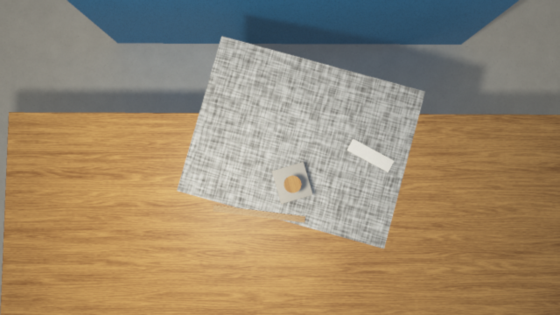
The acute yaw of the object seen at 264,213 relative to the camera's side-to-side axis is 7 degrees.
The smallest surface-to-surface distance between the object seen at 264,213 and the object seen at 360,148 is 16.8 centimeters.
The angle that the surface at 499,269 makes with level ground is 0 degrees.
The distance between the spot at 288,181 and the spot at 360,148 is 18.6 centimeters.
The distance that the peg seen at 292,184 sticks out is 4.5 centimeters.
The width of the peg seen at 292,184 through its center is 3.5 centimeters.
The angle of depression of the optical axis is 87 degrees.
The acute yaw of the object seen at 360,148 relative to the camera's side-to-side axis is 29 degrees.
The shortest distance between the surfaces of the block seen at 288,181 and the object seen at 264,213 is 2.1 centimeters.
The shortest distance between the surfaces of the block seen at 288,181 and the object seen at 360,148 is 9.9 centimeters.
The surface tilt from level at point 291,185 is 0 degrees.
